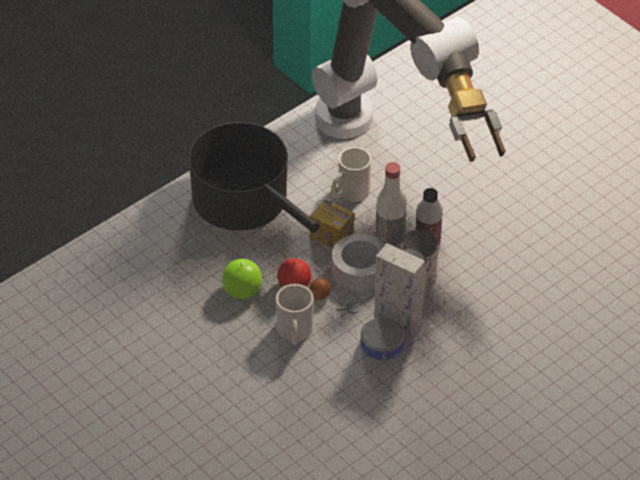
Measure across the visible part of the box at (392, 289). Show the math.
Actual span ≈ 9.3 cm
Edge pixels: (375, 289), (422, 291)
Apparent span = sqrt((422 - 375)^2 + (291 - 289)^2) = 47 px
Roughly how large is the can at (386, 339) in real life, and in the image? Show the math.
Actual span ≈ 8.4 cm
Edge pixels: (360, 339), (404, 339)
Apparent span = 404 - 360 = 44 px
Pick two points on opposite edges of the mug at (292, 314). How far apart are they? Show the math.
Actual span ≈ 6.9 cm
Edge pixels: (276, 314), (312, 314)
Apparent span = 312 - 276 = 36 px
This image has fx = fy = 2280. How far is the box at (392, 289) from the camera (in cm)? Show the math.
Distance from the camera = focal length * actual span / apparent span = 2280 * 9.3 / 47 = 451.1 cm
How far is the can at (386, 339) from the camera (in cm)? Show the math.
Distance from the camera = focal length * actual span / apparent span = 2280 * 8.4 / 44 = 435.3 cm
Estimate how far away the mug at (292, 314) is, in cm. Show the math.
Distance from the camera = focal length * actual span / apparent span = 2280 * 6.9 / 36 = 437.0 cm
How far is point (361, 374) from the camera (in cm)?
435.0
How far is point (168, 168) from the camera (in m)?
6.024
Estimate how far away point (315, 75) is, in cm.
472.8
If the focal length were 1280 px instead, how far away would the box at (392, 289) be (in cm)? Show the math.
Distance from the camera = focal length * actual span / apparent span = 1280 * 9.3 / 47 = 253.3 cm
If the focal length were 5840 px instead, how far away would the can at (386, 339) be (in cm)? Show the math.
Distance from the camera = focal length * actual span / apparent span = 5840 * 8.4 / 44 = 1114.9 cm
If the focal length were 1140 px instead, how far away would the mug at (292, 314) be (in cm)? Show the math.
Distance from the camera = focal length * actual span / apparent span = 1140 * 6.9 / 36 = 218.5 cm
